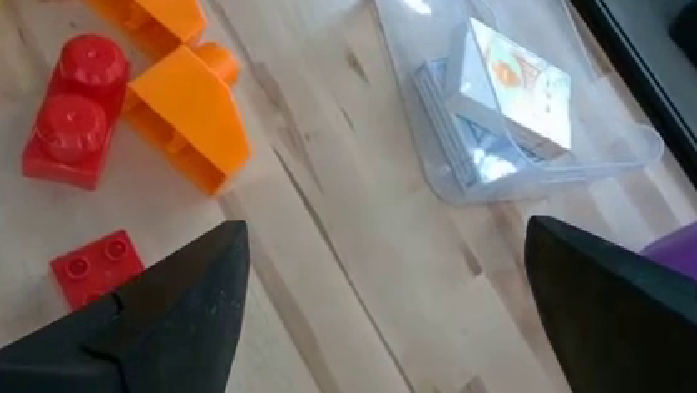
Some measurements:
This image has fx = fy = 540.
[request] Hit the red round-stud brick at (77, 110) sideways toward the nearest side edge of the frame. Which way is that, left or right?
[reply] left
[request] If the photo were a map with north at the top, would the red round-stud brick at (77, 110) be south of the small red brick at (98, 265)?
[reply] no
